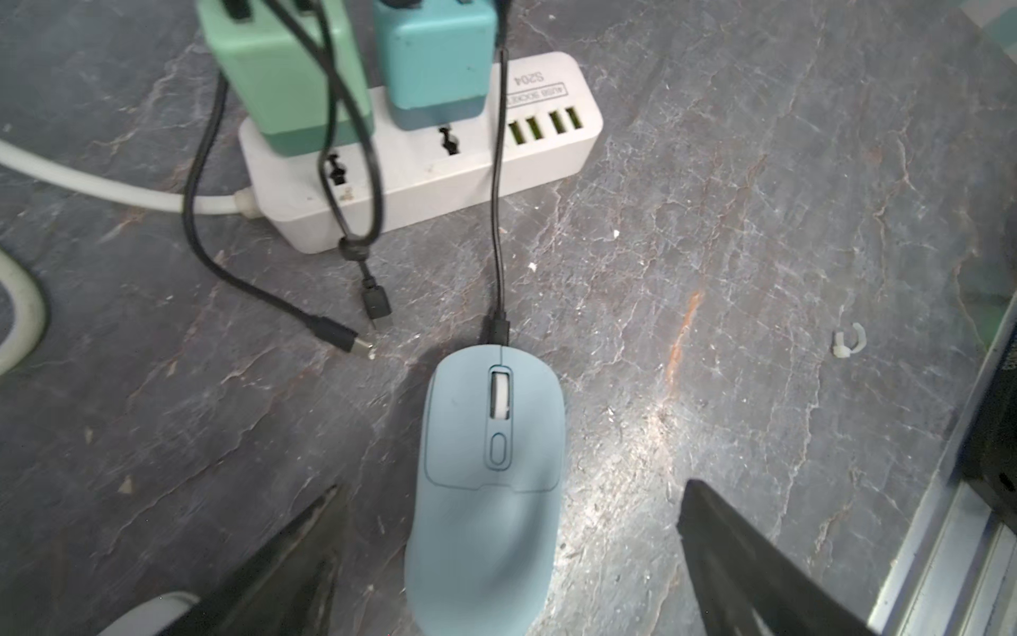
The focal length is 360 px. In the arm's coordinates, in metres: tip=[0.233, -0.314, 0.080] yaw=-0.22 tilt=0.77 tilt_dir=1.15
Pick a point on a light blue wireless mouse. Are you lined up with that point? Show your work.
Light blue wireless mouse: pixel (490, 467)
Where the gripper would land, going straight down: (495, 485)
Offset right in the image: about -0.002 m
Offset up in the image: about 0.006 m
Image right, in the arm's axes = (cos(yaw), sin(yaw)) = (cos(-0.22), sin(-0.22)) = (0.976, -0.218)
Image up, in the arm's axes = (-sin(yaw), cos(yaw)) = (0.218, 0.976)
Move = offset right * image right + offset up * image up = -0.002 * (0.976, -0.218) + 0.006 * (0.218, 0.976) = (-0.001, 0.006) m
Target = tip + move = (0.233, -0.314) + (-0.001, 0.006) = (0.232, -0.308) m
Length of the move = sqrt((-0.001)^2 + 0.006^2) = 0.006 m
Lined up (within 0.02 m)? 0.006 < 0.02, so yes
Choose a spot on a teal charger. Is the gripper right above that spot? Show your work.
Teal charger: pixel (435, 55)
Where the gripper would land, going straight down: (495, 485)
Offset right in the image: about -0.028 m
Offset up in the image: about 0.136 m
Image right, in the arm's axes = (cos(yaw), sin(yaw)) = (cos(-0.22), sin(-0.22)) = (0.976, -0.218)
Image up, in the arm's axes = (-sin(yaw), cos(yaw)) = (0.218, 0.976)
Move = offset right * image right + offset up * image up = -0.028 * (0.976, -0.218) + 0.136 * (0.218, 0.976) = (0.002, 0.139) m
Target = tip + move = (0.233, -0.314) + (0.002, 0.139) = (0.235, -0.175) m
Length of the move = sqrt(0.002^2 + 0.139^2) = 0.139 m
Lined up (within 0.02 m)? 0.139 >= 0.02, so no
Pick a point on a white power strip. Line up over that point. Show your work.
White power strip: pixel (419, 165)
Where the gripper would land, going straight down: (495, 485)
Offset right in the image: about -0.035 m
Offset up in the image: about 0.120 m
Image right, in the arm's axes = (cos(yaw), sin(yaw)) = (cos(-0.22), sin(-0.22)) = (0.976, -0.218)
Image up, in the arm's axes = (-sin(yaw), cos(yaw)) = (0.218, 0.976)
Move = offset right * image right + offset up * image up = -0.035 * (0.976, -0.218) + 0.120 * (0.218, 0.976) = (-0.008, 0.125) m
Target = tip + move = (0.233, -0.314) + (-0.008, 0.125) = (0.225, -0.189) m
Length of the move = sqrt((-0.008)^2 + 0.125^2) = 0.125 m
Lined up before moving (within 0.02 m)? 0.125 >= 0.02, so no
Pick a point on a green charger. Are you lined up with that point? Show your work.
Green charger: pixel (276, 71)
Where the gripper would land, going straight down: (495, 485)
Offset right in the image: about -0.076 m
Offset up in the image: about 0.119 m
Image right, in the arm's axes = (cos(yaw), sin(yaw)) = (cos(-0.22), sin(-0.22)) = (0.976, -0.218)
Image up, in the arm's axes = (-sin(yaw), cos(yaw)) = (0.218, 0.976)
Move = offset right * image right + offset up * image up = -0.076 * (0.976, -0.218) + 0.119 * (0.218, 0.976) = (-0.048, 0.133) m
Target = tip + move = (0.233, -0.314) + (-0.048, 0.133) = (0.185, -0.181) m
Length of the move = sqrt((-0.048)^2 + 0.133^2) = 0.141 m
Lined up (within 0.02 m)? 0.141 >= 0.02, so no
